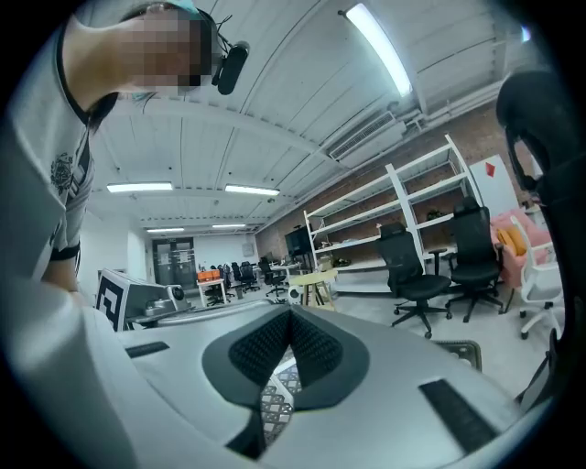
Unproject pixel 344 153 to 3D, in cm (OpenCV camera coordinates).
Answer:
(86.1, -133.0, 202.7)

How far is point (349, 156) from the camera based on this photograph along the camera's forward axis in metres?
2.074

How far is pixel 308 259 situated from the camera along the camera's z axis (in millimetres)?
3427

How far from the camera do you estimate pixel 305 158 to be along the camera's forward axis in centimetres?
240.2

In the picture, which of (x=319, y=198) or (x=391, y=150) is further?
(x=319, y=198)

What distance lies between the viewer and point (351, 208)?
2.674 meters

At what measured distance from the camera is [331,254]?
118.13 inches

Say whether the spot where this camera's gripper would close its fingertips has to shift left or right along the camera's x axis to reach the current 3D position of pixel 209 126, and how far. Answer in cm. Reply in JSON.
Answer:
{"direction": "left", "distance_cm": 103.3}

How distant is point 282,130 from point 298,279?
77.91 inches

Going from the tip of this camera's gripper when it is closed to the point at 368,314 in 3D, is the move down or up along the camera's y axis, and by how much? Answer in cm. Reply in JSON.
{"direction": "down", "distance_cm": 92.5}

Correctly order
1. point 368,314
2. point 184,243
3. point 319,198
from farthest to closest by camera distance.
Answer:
point 184,243 → point 319,198 → point 368,314

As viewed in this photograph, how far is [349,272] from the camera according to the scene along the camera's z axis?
2724mm

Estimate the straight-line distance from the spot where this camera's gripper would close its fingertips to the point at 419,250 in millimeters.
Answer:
1994

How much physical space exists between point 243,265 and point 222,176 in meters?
3.197

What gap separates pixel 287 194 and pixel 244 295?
10.407 feet

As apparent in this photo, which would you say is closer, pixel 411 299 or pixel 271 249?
pixel 411 299

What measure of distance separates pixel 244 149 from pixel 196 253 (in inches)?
165.09

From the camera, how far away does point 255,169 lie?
245.1 centimetres

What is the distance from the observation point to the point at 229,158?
1987mm

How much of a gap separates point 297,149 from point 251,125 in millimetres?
969

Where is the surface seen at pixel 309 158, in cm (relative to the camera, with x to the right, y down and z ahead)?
(28.6, -132.8, 224.1)

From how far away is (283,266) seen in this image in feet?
12.969

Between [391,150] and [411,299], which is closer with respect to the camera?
[411,299]

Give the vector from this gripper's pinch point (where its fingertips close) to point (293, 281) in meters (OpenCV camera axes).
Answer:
(0.016, 0.486, 1.401)

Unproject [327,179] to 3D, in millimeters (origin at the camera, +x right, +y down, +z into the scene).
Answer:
(824, -1280, 3120)

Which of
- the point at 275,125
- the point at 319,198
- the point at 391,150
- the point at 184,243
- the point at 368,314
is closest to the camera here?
the point at 368,314

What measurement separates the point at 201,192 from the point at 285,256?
9.298 ft
